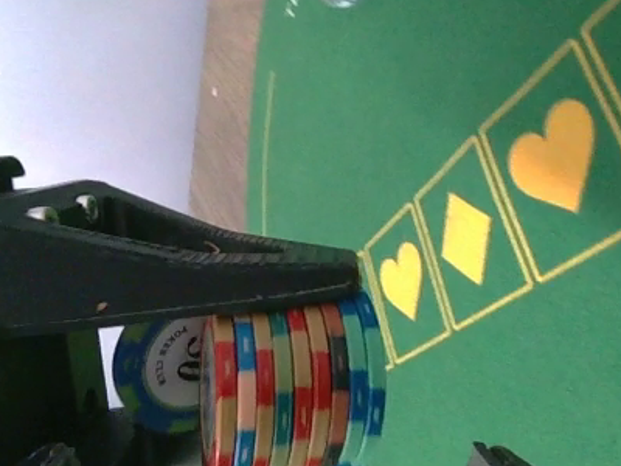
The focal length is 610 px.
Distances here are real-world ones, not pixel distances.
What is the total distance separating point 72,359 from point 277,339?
0.229 feet

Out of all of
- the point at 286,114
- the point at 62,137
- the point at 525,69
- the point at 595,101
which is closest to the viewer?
the point at 595,101

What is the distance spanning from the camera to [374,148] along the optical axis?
0.895 ft

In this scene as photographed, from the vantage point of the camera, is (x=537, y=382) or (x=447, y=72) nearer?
(x=537, y=382)

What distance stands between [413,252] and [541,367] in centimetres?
7.4

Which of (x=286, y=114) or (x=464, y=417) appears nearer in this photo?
(x=464, y=417)

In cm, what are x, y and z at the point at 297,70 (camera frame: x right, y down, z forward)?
(-0.8, -9.2, 34.9)

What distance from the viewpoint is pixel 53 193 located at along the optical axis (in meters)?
0.135

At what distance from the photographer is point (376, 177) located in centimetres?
27.2

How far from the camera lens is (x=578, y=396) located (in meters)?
0.173

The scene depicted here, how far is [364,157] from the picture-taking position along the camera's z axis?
282 mm

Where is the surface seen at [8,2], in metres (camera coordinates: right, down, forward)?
(-0.269, -0.206, 0.529)

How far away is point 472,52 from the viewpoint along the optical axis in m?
0.212

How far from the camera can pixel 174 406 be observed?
0.438 feet

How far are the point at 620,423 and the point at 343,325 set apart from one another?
0.094 meters

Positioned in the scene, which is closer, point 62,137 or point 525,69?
point 525,69

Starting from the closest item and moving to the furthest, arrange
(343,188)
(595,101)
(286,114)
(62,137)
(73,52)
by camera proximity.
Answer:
1. (595,101)
2. (343,188)
3. (286,114)
4. (73,52)
5. (62,137)

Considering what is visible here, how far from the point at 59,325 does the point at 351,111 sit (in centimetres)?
21.3

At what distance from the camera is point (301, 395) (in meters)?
0.108

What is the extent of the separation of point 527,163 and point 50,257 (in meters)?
0.144

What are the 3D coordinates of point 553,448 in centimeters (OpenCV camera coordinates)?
(7.2, 6.4, 18.2)

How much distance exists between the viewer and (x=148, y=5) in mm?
573
